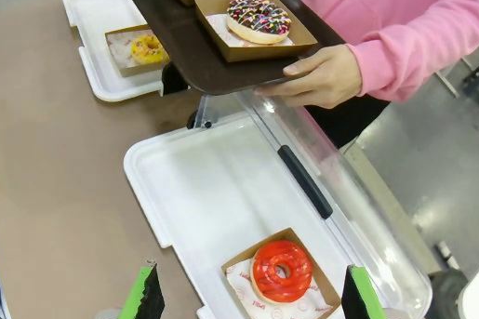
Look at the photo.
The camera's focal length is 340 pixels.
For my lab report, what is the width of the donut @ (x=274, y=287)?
8.9 centimetres, roughly.
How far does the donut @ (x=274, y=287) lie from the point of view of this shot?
Around 45.4 centimetres.
